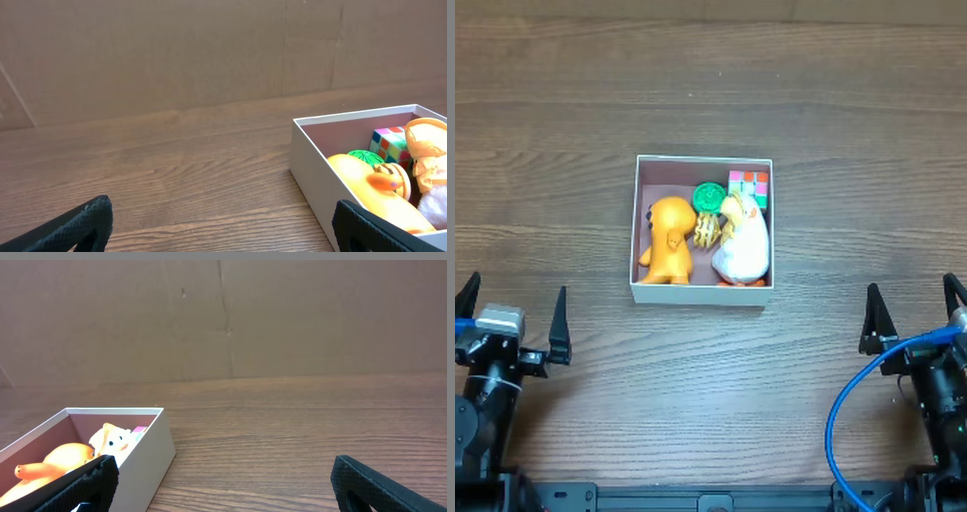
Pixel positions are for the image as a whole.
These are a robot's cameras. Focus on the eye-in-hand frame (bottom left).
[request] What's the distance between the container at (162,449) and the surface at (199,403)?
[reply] About 210 millimeters apart.
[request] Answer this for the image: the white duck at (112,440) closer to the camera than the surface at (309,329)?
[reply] Yes
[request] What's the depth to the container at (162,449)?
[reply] Roughly 337 millimeters.
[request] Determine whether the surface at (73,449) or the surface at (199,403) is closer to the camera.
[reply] Closer: the surface at (73,449)
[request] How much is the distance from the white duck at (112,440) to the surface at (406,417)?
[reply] Around 482 millimeters, point to point.
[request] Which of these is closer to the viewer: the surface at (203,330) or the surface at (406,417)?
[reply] The surface at (406,417), by the look of it.
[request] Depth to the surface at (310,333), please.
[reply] The camera is 551 millimeters from the surface at (310,333).
